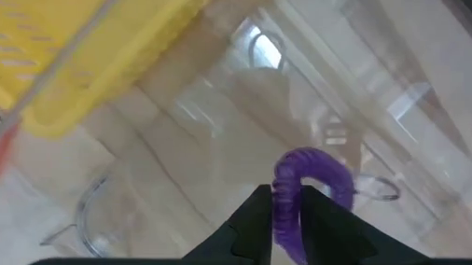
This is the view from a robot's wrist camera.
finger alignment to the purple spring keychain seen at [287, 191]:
0.000m to the right, then 0.002m up.
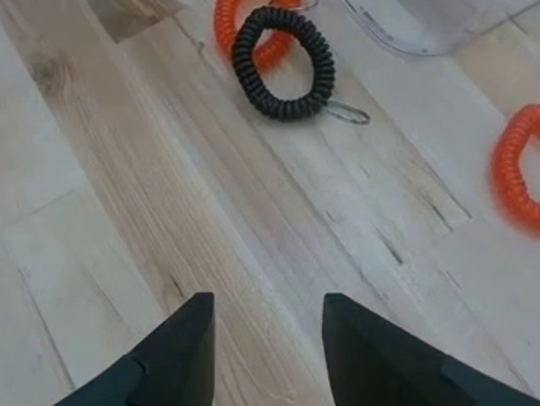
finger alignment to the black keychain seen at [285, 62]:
0.019m to the right, then 0.046m up.
